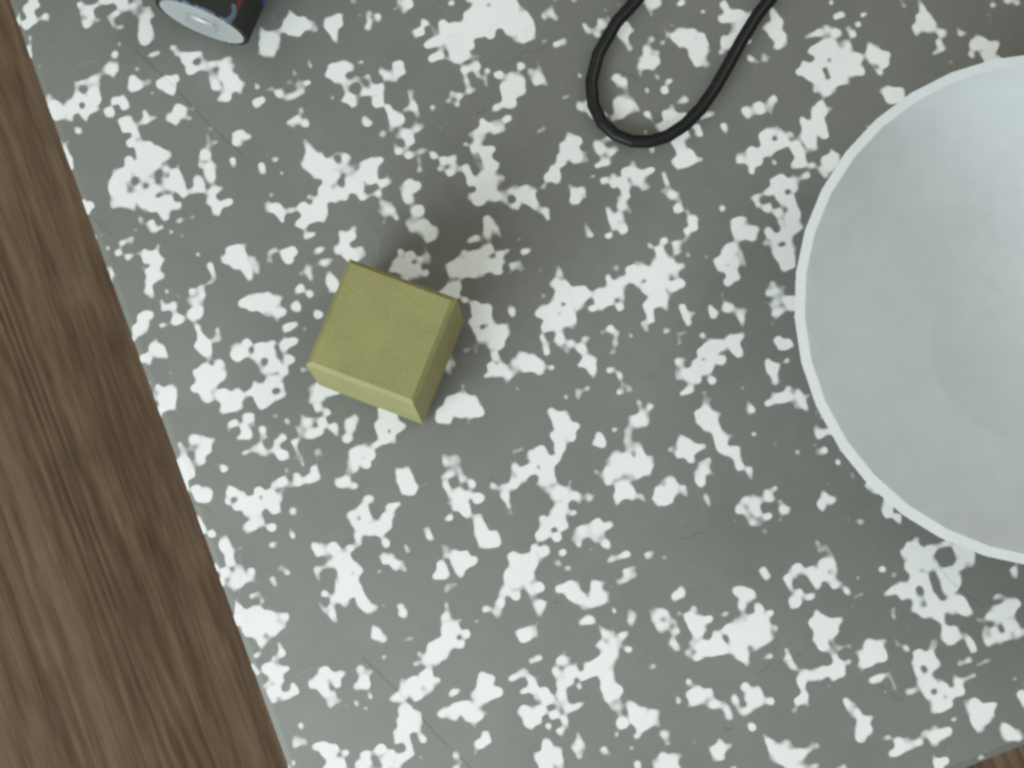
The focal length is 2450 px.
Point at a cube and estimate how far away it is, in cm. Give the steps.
Location: (386, 341)
Opposite edges: (326, 317), (445, 364)
Size in the image = sqrt((445 - 326)^2 + (364 - 317)^2) = 128 px
Real size ≈ 4.2 cm
Distance = focal length * real size / size in the image = 2450 * 4.2 / 128 = 80.4 cm
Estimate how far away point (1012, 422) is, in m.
0.78
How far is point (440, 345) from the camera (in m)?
0.76
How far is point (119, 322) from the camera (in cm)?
168.1
